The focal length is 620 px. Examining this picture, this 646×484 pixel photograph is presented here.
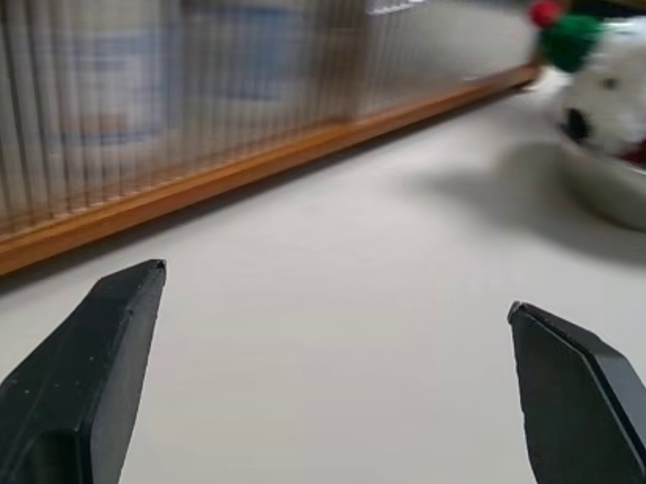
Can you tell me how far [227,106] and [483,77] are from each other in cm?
23.1

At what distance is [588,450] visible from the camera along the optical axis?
84mm

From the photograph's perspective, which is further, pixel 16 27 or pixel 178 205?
pixel 178 205

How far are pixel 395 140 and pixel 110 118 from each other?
0.215 meters

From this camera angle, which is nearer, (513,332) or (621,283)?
(513,332)

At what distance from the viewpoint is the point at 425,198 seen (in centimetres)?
35.6

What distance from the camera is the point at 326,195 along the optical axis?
0.347 metres

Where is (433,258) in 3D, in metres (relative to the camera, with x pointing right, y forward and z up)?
(0.054, 0.308, -0.008)

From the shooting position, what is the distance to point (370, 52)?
349 mm

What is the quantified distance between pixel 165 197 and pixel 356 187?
0.391 ft

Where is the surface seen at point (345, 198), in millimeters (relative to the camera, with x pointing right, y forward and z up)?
(12, 346, 24)

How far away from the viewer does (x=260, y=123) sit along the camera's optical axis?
1.039 ft

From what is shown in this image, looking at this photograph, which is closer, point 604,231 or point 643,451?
point 643,451

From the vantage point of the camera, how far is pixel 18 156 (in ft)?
0.755

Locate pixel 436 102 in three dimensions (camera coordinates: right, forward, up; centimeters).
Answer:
(7.5, 41.8, 9.3)

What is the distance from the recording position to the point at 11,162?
0.229m

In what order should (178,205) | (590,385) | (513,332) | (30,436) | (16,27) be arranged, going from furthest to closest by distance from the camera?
1. (178,205)
2. (16,27)
3. (513,332)
4. (590,385)
5. (30,436)

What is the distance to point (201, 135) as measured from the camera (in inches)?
11.49

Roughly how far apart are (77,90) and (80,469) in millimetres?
198

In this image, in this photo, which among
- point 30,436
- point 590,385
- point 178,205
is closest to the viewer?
point 30,436

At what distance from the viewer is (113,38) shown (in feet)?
0.771

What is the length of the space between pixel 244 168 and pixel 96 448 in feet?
0.822

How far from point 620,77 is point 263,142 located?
0.192m
